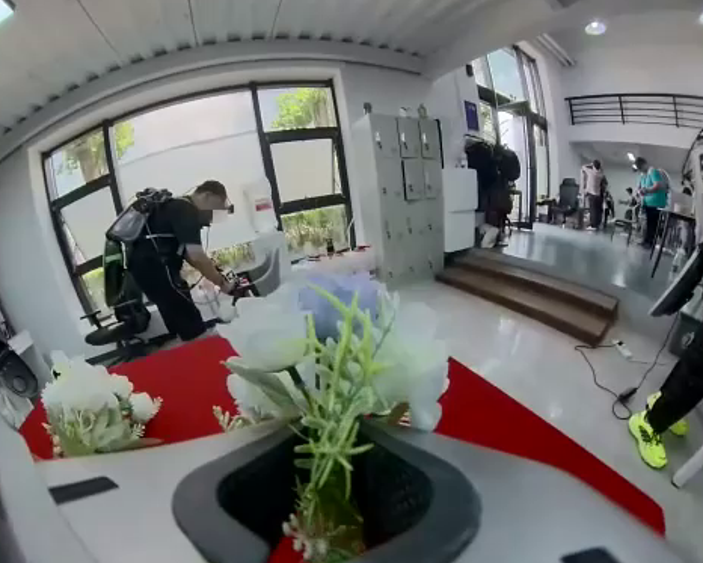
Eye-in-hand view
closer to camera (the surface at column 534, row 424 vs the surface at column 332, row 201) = surface at column 534, row 424
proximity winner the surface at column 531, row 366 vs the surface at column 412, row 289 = surface at column 531, row 366
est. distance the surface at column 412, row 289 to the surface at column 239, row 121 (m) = 2.76
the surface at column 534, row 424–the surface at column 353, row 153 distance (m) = 2.76
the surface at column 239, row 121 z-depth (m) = 2.18
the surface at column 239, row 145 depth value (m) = 2.25
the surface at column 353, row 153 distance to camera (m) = 2.44
